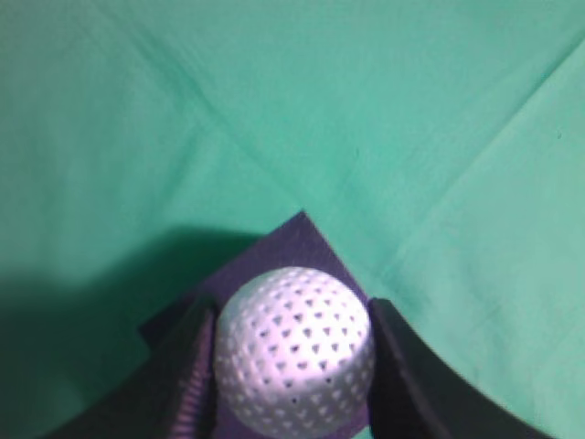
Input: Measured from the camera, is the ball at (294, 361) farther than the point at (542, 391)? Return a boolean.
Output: false
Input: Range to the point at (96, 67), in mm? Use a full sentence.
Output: The point at (96, 67) has a depth from the camera of 302 millimeters.
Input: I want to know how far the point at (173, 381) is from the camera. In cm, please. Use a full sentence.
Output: The distance between the lens and the point at (173, 381) is 7.7 centimeters.
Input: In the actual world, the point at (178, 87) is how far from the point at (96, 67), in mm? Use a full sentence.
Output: The vector from the point at (178, 87) to the point at (96, 67) has a length of 58 millimeters.
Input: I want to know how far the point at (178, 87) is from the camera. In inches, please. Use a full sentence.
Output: The camera is separated from the point at (178, 87) by 11.7 inches.
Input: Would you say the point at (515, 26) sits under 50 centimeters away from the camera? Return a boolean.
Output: true
